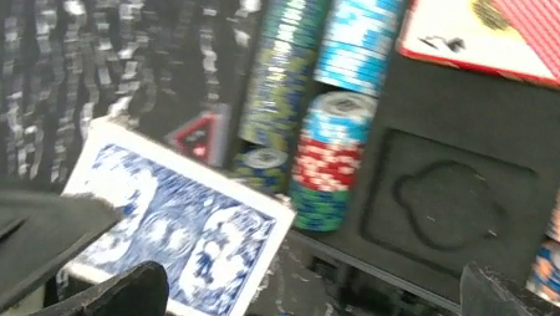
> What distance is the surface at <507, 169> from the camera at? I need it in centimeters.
27.5 centimeters.
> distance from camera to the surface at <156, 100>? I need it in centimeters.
51.8 centimeters.
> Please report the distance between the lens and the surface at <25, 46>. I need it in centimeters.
66.3 centimeters.
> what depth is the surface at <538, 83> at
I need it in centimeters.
25.7 centimeters.
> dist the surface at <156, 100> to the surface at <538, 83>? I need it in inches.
14.0 inches.
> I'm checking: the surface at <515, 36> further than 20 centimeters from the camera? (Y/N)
Y.
